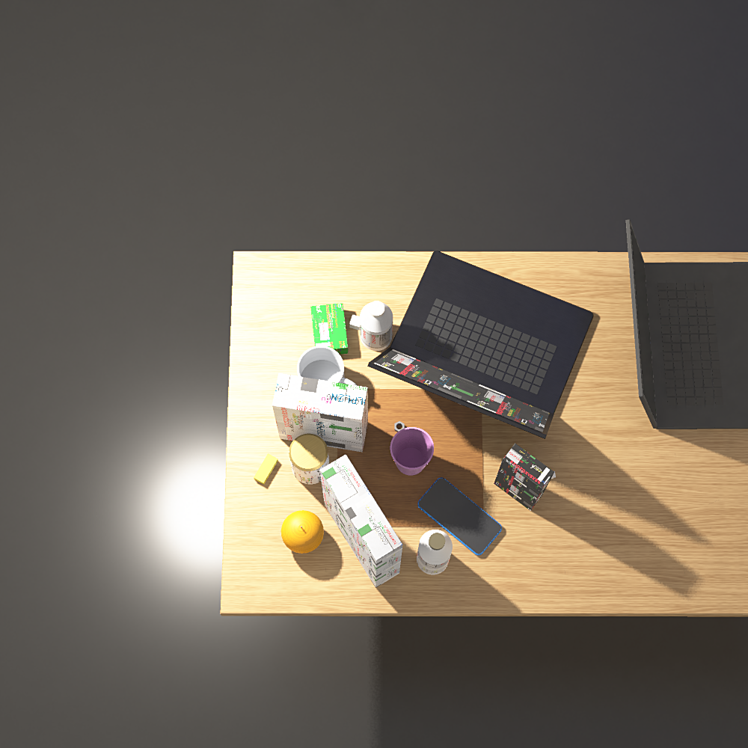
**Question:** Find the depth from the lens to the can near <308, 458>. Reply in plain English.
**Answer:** From the viewpoint of this photo, the can near <308, 458> is 2.53 m away.

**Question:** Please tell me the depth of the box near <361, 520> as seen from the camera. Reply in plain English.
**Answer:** From where the picture was taken, the box near <361, 520> is about 2.33 m away.

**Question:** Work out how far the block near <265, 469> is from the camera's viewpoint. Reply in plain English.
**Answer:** The block near <265, 469> is at a depth of 2.63 m.

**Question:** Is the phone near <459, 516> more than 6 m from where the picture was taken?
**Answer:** No.

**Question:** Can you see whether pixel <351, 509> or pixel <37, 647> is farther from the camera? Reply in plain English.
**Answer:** Of the pair pixel <351, 509> and pixel <37, 647>, the one farther out is pixel <37, 647>.

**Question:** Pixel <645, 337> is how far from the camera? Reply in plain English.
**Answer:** The distance between the lens and pixel <645, 337> is 2.61 m.

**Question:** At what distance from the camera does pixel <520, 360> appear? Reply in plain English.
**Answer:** Seen from the camera, pixel <520, 360> lies at a depth of 2.70 m.

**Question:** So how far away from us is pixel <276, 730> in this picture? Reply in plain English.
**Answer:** Pixel <276, 730> sits 3.24 m from the camera.

